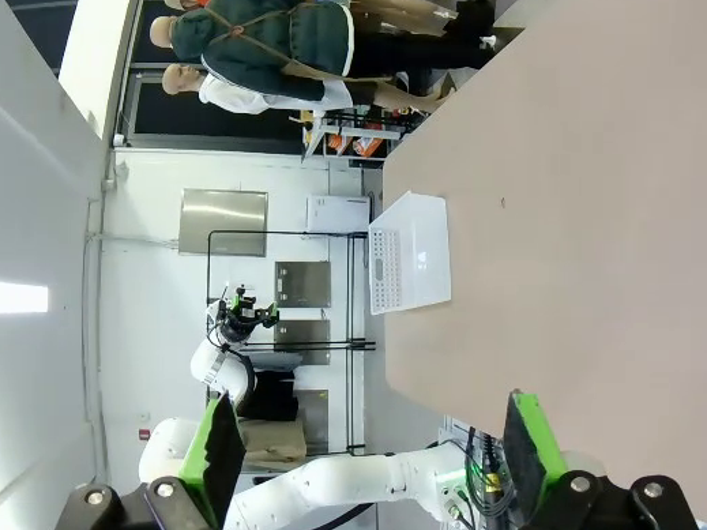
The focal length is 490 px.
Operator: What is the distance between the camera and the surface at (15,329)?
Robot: It's roughly 2414 mm from the lens.
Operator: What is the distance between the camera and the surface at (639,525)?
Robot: It's roughly 81 mm from the lens.
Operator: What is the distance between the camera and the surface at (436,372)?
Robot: It's roughly 932 mm from the lens.
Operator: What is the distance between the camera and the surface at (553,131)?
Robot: It's roughly 580 mm from the lens.
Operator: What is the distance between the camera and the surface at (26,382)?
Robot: It's roughly 2531 mm from the lens.
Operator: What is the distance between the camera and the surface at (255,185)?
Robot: It's roughly 4266 mm from the lens.
